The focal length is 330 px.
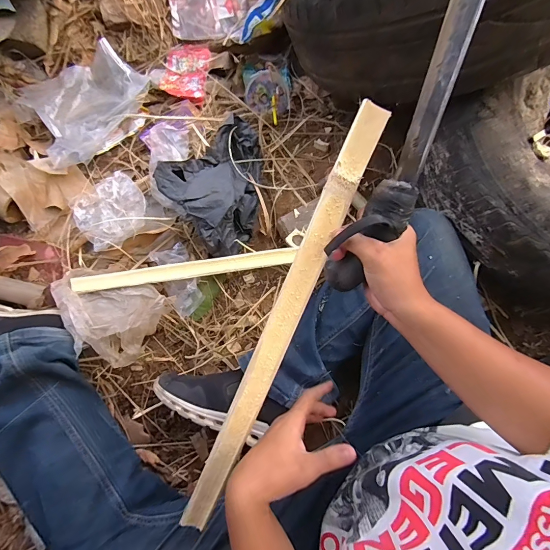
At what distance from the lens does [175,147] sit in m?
0.660

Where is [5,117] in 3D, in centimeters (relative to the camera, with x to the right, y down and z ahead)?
(-59.8, -35.0, 73.9)

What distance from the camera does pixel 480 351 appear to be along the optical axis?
0.322 metres

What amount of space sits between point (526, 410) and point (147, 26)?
1.008 m

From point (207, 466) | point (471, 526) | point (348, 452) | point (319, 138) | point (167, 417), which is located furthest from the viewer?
point (319, 138)

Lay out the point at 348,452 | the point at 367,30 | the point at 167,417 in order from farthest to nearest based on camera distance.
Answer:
the point at 167,417 → the point at 367,30 → the point at 348,452

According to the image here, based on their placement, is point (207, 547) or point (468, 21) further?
point (207, 547)

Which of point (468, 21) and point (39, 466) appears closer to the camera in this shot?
point (468, 21)

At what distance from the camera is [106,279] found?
0.628 metres

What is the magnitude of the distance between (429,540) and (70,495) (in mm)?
470

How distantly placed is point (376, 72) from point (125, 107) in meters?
0.546

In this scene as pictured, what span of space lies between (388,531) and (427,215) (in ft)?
1.364

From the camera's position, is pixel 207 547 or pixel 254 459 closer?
pixel 254 459

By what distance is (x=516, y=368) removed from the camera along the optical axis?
318 millimetres

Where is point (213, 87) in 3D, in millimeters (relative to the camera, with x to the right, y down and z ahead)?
(-137, -419, 743)

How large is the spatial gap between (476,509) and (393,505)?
10.7 cm

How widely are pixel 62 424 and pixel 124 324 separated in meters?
0.171

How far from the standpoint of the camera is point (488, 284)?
24.73 inches

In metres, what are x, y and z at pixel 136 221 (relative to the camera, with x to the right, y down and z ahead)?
(-0.264, -0.101, 0.632)

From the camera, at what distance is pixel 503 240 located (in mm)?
481

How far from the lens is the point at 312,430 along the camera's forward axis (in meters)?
0.604

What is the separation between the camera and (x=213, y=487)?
40.0 centimetres

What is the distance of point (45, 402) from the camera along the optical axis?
0.525 meters
